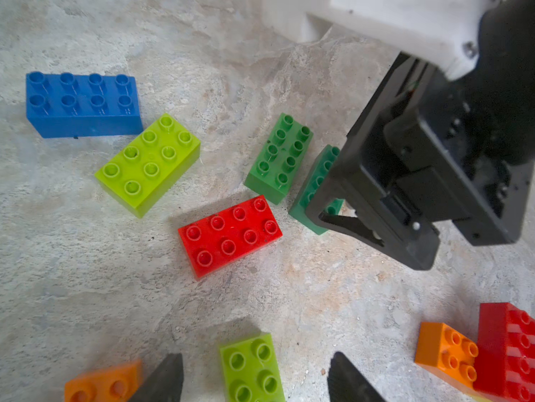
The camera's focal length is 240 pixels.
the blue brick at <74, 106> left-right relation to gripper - Left.
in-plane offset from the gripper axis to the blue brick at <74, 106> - Left: 11.2 cm; up: 8.2 cm.
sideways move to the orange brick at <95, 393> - Left: 7.6 cm.
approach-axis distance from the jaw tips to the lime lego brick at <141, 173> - 8.4 cm.
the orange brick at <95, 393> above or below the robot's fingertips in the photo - Below.
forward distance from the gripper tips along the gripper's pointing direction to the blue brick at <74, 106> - 10.0 cm.
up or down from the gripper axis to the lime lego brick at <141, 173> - Up.
